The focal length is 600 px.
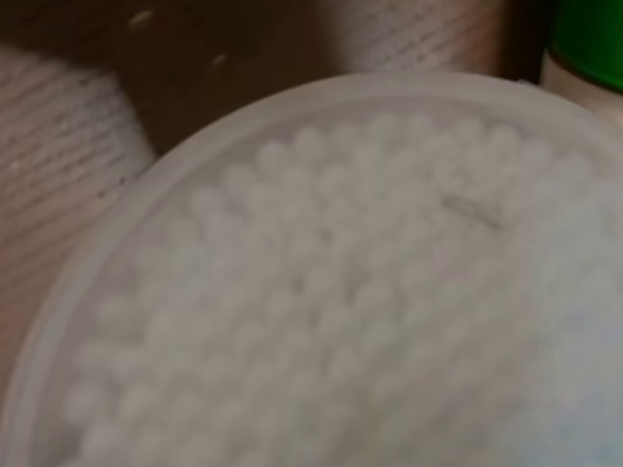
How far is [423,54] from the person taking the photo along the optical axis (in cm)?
15.1

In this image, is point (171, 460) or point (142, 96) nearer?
point (171, 460)

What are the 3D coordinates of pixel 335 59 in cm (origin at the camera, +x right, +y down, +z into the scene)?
(0.6, -4.3, 14.7)

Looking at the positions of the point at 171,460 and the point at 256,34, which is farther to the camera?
the point at 256,34

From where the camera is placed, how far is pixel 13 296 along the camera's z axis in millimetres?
165

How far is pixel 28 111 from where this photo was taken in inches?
5.47

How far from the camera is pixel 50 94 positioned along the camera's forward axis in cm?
13.8

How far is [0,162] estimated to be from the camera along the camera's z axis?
14.5cm

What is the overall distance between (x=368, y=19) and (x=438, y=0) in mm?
18

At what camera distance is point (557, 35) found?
13.0cm

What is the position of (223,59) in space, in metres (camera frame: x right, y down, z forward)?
(-0.019, -0.040, 0.142)

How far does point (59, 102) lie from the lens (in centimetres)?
13.9

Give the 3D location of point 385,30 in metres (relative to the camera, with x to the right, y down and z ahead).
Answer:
(0.018, -0.050, 0.146)

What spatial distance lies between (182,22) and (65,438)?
0.316ft

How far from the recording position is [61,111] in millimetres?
141

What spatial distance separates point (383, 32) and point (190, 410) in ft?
0.368

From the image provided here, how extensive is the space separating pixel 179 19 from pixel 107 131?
0.101ft

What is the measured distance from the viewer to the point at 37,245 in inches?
6.24

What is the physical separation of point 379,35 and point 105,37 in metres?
0.061
